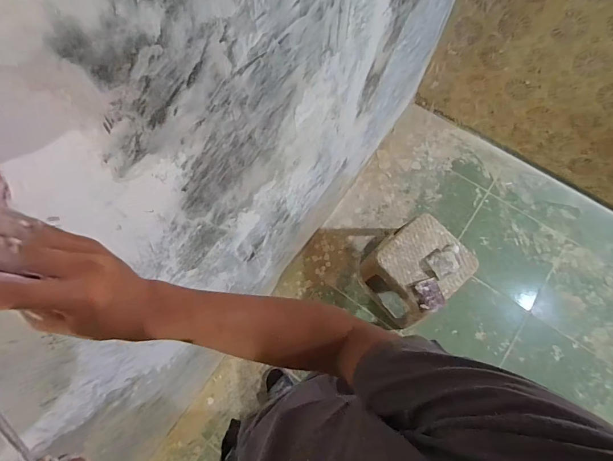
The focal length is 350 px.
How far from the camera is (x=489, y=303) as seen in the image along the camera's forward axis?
1.544m

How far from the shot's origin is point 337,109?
88.4 cm

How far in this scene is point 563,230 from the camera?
1663mm

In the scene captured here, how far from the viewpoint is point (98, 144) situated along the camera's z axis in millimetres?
335

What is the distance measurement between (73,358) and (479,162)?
1.818 m

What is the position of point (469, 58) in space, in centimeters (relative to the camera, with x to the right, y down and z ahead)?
(70.2, -73.9, 151.8)

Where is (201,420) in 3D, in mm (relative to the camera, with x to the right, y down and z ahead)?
(-436, 787, 1463)

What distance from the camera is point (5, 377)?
41.2cm

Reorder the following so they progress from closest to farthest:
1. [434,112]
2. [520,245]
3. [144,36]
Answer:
[144,36] → [520,245] → [434,112]

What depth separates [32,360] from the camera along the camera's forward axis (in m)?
0.441

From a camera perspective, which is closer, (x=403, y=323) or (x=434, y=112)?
(x=403, y=323)

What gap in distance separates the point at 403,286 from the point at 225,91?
972 mm

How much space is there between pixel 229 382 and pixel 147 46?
147.3cm

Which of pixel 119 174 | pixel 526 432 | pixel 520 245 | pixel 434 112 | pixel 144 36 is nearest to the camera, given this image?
pixel 526 432

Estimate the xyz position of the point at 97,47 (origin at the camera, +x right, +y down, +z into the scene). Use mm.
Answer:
(-167, -145, 281)

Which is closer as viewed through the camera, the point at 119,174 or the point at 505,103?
the point at 119,174

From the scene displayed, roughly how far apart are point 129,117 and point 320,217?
1.197m

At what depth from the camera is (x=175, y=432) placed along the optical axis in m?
1.420

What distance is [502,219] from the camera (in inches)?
65.65

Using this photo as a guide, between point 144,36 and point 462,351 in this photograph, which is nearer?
point 144,36

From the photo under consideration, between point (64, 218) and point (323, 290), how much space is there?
1.309 meters

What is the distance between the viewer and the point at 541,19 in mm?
1210

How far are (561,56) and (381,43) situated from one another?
847 millimetres
